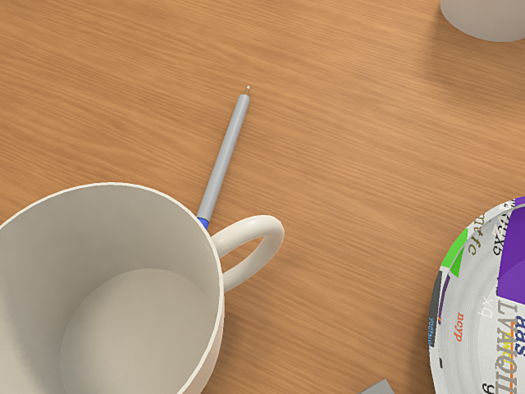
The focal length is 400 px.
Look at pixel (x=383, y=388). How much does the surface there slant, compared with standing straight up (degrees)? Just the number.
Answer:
90
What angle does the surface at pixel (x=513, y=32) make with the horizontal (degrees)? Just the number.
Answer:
90
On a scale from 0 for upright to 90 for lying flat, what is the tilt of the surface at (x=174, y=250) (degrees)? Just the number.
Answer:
6
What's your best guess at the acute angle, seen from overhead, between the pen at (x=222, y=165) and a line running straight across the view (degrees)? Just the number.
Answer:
77
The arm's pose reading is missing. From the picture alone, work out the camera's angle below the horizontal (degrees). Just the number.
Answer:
59
